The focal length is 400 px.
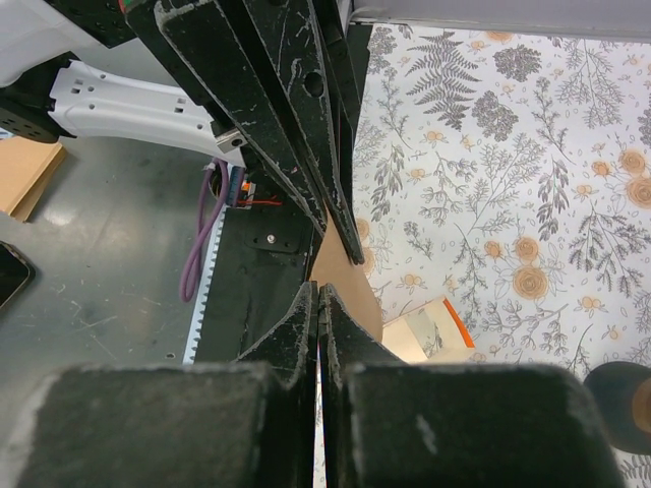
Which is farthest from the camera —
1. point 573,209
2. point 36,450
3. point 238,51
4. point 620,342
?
point 573,209

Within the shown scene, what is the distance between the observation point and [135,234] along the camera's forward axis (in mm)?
522

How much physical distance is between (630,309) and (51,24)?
1.955ft

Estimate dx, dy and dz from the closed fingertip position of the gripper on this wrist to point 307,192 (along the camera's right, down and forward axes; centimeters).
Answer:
(-0.5, -4.0, 1.7)

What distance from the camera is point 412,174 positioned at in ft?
1.68

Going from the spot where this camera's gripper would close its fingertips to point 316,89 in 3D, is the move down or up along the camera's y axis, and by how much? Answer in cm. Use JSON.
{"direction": "up", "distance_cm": 7.7}

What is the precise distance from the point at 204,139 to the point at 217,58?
0.888 feet

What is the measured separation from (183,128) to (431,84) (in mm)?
339

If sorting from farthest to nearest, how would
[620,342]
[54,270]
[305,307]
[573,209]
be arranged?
[54,270], [573,209], [620,342], [305,307]

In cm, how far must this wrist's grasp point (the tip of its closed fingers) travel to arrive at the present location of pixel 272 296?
34.3

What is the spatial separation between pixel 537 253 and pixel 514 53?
0.28 m

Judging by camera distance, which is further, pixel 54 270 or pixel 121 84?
pixel 54 270

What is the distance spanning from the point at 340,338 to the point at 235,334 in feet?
1.34

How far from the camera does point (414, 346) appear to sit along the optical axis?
455 millimetres

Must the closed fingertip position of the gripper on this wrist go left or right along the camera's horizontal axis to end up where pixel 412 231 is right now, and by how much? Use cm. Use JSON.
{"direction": "right", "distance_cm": 11.1}

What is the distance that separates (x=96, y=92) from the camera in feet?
1.26

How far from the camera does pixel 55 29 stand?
0.26 metres

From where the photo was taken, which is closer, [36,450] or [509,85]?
[36,450]

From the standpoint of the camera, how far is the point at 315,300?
125 mm

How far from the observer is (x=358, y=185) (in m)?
0.51

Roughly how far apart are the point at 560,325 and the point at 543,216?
0.13 m

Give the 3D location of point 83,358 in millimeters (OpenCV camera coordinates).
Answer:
(-296, 139, 487)

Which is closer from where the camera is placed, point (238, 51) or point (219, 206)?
point (238, 51)

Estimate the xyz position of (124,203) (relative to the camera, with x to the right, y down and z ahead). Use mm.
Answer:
(-269, -56, 535)

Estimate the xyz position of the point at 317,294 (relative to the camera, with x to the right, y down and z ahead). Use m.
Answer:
(-0.002, 0.016, 0.132)

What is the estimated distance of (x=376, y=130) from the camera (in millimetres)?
531

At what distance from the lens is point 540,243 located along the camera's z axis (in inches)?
18.63
